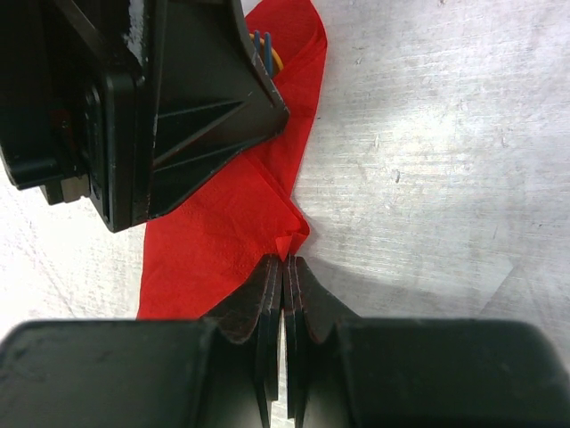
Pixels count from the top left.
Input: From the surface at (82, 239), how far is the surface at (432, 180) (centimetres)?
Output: 21.1
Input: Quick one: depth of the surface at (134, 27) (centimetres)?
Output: 6.4
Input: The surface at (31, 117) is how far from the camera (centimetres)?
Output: 7.6
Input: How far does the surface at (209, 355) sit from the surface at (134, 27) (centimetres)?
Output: 6.1
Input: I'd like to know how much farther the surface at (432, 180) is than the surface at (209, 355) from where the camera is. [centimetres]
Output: 10.4
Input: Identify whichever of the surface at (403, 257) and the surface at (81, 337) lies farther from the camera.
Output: surface at (403, 257)
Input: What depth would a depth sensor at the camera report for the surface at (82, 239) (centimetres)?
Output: 22.6
